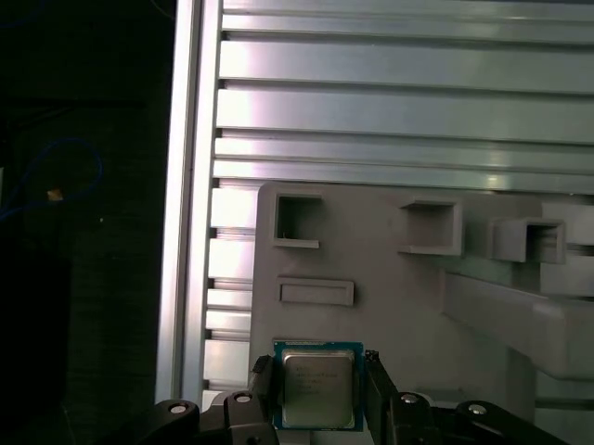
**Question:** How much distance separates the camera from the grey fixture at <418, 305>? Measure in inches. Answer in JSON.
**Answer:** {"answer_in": 10.9}

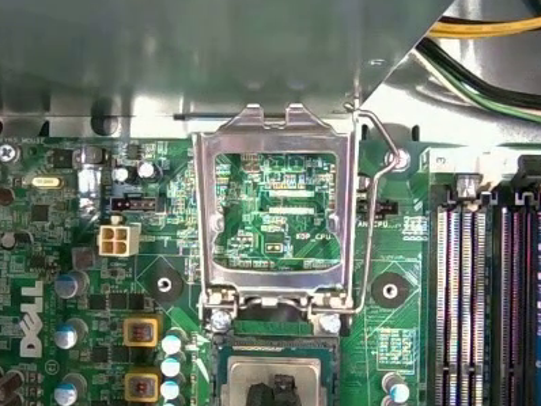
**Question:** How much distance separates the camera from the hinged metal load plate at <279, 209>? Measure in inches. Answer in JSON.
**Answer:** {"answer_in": 7.1}

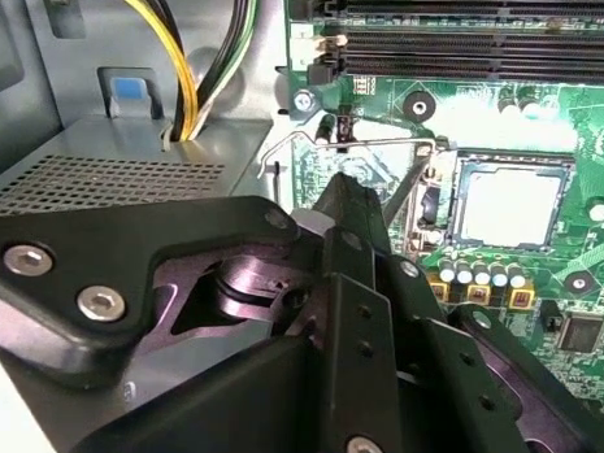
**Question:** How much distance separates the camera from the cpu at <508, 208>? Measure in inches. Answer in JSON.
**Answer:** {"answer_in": 7.9}

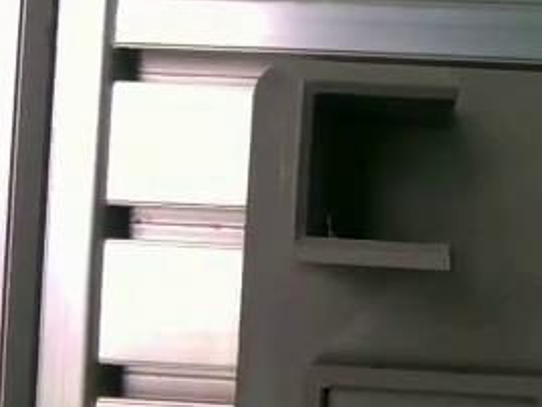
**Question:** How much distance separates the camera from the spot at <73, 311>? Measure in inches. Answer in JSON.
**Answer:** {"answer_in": 8.2}

